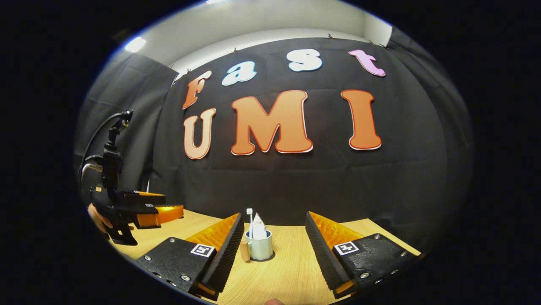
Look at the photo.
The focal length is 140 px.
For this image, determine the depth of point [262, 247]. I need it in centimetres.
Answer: 28.5 centimetres
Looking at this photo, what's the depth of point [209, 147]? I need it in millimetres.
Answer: 655 millimetres
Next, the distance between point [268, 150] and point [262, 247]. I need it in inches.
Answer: 15.9 inches
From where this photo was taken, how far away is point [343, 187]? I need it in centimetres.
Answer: 46.4 centimetres
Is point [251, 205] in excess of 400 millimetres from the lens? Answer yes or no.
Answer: Yes
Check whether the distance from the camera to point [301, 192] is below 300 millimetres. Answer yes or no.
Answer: No
